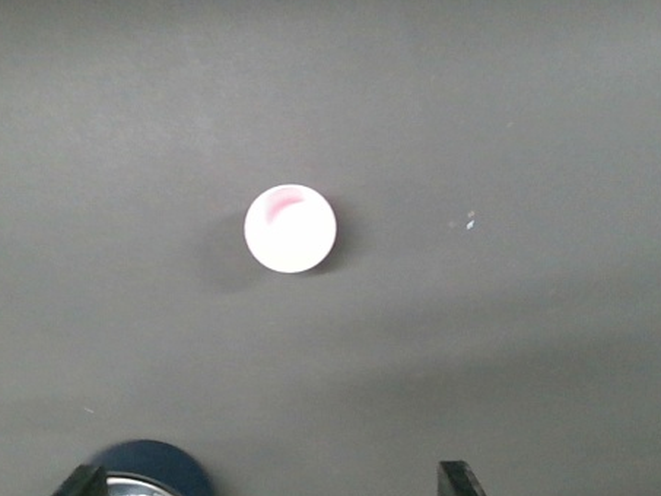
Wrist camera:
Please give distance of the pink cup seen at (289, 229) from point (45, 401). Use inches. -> 12.9 in
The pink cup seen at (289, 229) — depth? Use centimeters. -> 53.0 cm
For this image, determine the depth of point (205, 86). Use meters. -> 0.554 m
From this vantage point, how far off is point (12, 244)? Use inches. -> 22.2 in
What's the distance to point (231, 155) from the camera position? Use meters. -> 0.563 m
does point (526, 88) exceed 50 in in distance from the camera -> no
